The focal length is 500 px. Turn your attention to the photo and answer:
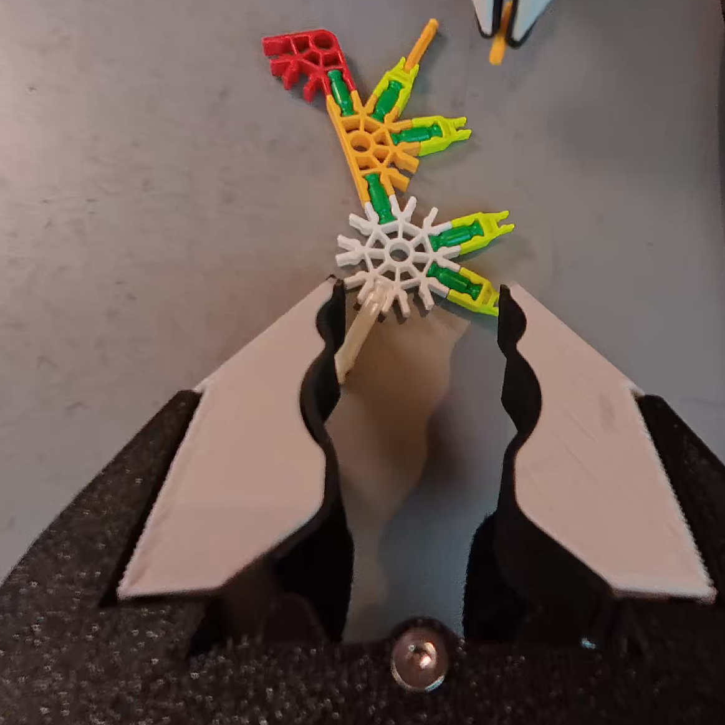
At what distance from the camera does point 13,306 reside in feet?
0.500

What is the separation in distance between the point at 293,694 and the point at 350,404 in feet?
0.336

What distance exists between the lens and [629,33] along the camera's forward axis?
17.8cm

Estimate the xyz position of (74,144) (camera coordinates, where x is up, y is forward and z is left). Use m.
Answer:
(0.065, 0.160, 0.083)

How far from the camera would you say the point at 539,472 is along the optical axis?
7.6 cm

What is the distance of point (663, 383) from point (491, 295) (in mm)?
67

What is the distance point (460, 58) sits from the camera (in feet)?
0.564

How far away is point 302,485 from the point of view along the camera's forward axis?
0.257 feet

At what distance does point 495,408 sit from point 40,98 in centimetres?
16.6

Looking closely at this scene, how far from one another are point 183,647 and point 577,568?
0.048 meters

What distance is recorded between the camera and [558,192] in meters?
0.166

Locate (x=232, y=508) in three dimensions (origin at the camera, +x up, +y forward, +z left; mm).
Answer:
(-21, 77, 18)

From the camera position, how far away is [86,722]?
57mm

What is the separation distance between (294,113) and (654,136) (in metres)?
0.132

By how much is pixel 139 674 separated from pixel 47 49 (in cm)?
18.1

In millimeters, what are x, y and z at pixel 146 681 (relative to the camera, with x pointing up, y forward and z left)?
(-34, 59, 22)

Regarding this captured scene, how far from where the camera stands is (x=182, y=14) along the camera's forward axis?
0.169m

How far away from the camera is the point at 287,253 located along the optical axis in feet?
0.520
